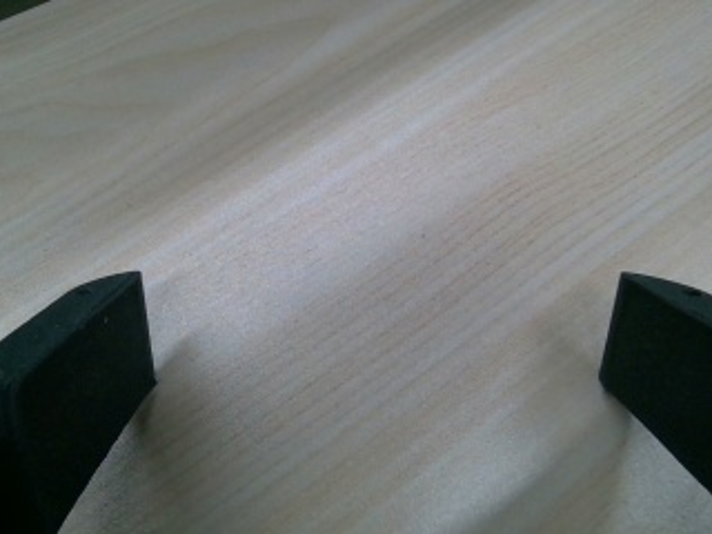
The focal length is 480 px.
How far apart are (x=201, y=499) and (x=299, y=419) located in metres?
0.033

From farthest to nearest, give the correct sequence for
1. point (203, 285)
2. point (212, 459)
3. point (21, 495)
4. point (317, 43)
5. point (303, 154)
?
1. point (317, 43)
2. point (303, 154)
3. point (203, 285)
4. point (212, 459)
5. point (21, 495)

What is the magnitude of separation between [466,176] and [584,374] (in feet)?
0.259

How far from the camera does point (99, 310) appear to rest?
82 millimetres

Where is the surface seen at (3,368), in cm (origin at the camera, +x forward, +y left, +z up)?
(6.5, 5.0, -1.4)

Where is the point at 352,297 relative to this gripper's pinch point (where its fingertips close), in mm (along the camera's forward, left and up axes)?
(43, 6, -3)

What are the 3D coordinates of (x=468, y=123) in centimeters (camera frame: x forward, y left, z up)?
(19.5, -4.4, 5.7)

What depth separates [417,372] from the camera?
14.5cm

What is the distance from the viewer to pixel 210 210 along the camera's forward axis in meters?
0.169

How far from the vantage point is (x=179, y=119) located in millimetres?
189

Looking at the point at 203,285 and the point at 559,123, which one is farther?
the point at 559,123

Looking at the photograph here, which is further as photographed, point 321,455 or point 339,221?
point 339,221

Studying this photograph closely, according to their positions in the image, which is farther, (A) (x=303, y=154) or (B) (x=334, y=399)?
(A) (x=303, y=154)

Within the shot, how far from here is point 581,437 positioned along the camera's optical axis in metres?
0.139

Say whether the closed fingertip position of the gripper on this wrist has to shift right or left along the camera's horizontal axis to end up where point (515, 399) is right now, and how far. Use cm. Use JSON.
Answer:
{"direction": "right", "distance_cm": 4.2}

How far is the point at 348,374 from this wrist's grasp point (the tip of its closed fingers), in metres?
0.040

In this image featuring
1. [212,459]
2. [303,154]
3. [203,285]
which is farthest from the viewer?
[303,154]

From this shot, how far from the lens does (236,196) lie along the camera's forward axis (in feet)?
0.565

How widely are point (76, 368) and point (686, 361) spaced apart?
103 mm

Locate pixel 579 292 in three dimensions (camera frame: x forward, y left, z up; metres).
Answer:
(0.161, -0.072, -0.008)

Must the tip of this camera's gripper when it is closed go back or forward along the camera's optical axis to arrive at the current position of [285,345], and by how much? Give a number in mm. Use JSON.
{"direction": "forward", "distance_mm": 34}

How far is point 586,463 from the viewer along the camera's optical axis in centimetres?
13.5

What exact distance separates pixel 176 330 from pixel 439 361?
81 mm

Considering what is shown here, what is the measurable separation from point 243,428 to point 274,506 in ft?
0.073

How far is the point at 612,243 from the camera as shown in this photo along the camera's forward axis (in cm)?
17.1

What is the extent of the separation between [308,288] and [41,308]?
0.282 ft

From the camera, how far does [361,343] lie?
14.8 centimetres
